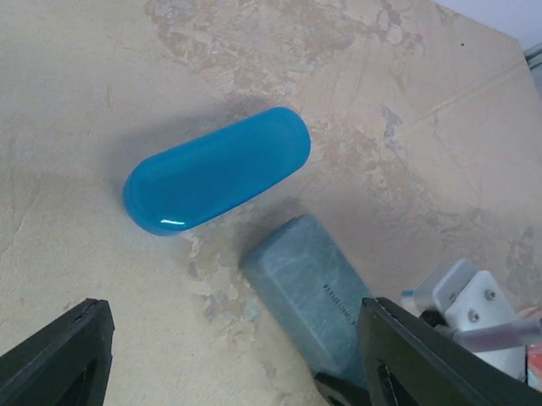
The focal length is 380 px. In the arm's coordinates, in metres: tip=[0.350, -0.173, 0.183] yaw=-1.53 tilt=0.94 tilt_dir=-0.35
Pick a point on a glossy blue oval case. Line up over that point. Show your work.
Glossy blue oval case: pixel (187, 184)
Spot straight below the gripper: (112, 334)
Offset right in the picture ≈ 0.031 m
Offset up in the picture ≈ 0.091 m
Picture right, in the arm's axes = (cos(yaw), sin(yaw)) = (cos(-1.53), sin(-1.53)) = (0.041, -0.999)
Picture up, in the arm's axes = (-sin(yaw), cos(yaw)) = (0.999, 0.041)
Move = offset right × picture right + offset up × picture up = 0.031 × (0.041, -0.999) + 0.091 × (0.999, 0.041) = (0.092, -0.027) m
Goal = tip + move = (0.350, -0.173) + (0.092, -0.027) = (0.442, -0.200) m
Length of the move = √(0.092² + (-0.027)²) = 0.096 m
Already lined up (within 0.02 m)? 0.096 ≥ 0.02, so no
